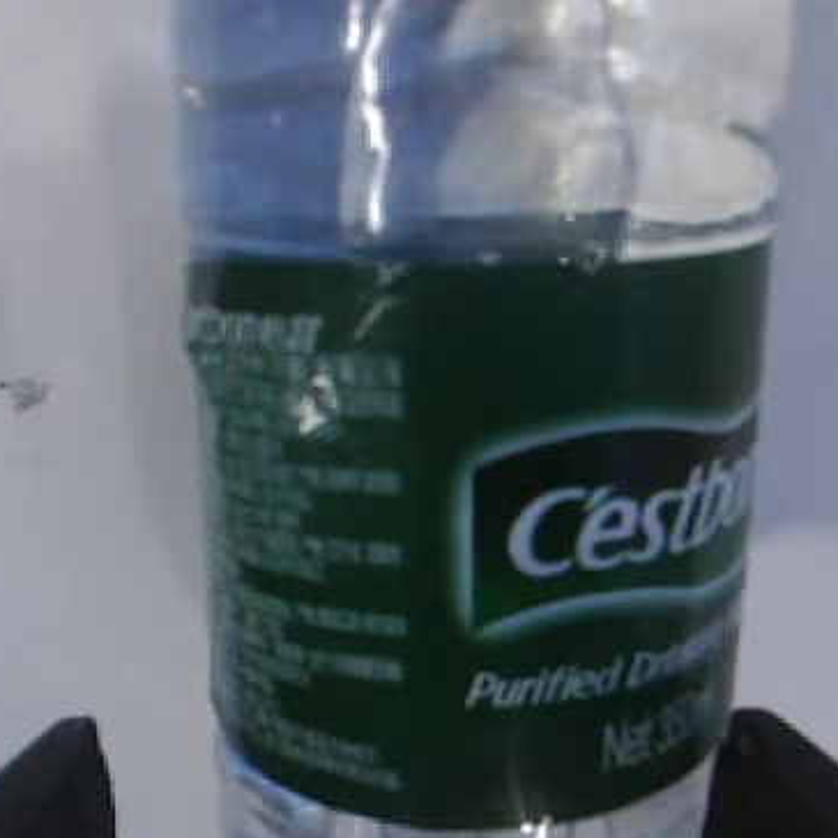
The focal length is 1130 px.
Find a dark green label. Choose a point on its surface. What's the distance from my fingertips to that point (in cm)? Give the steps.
Where the fingertips would meet: at (403, 745), depth ≈ 12.1 cm
Dark green label: at (480, 470), depth ≈ 9.8 cm
Forward = object depth - fingertip depth = 9.8 - 12.1 = -2.3 cm
Right of the fingertips ≈ 0.7 cm
Down from the fingertips ≈ -2.9 cm
Straight-line distance = √(forward² + right² + down²) = √((-2.3)² + 0.7² + (-2.9)²) = 3.8 cm
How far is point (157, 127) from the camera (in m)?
0.145
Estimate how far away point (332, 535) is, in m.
0.103
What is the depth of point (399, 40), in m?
0.096
